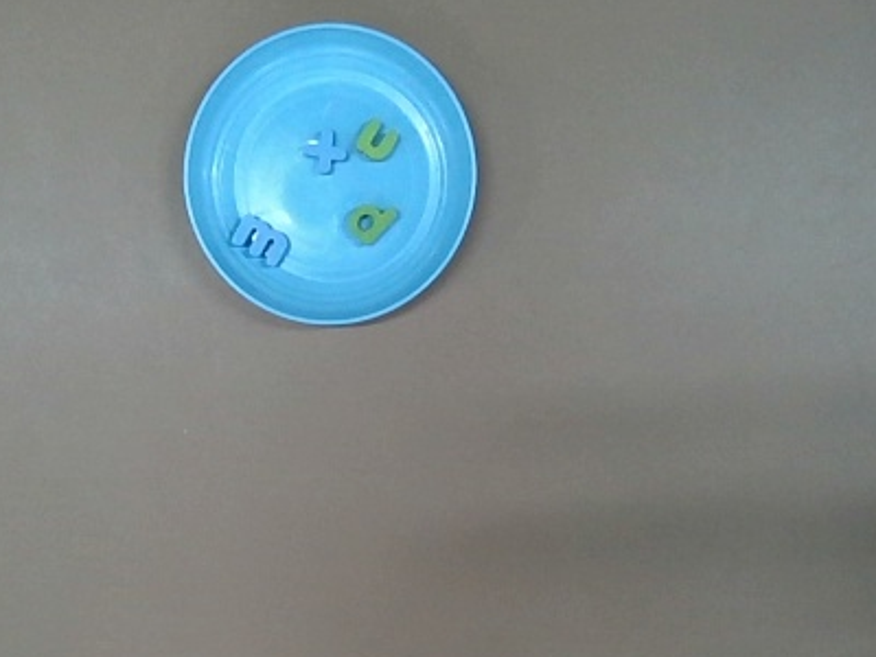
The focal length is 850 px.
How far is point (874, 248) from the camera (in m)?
0.599
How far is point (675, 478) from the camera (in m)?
0.628
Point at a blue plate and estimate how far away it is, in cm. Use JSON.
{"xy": [331, 145], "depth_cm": 59.1}
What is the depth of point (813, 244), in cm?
60.0
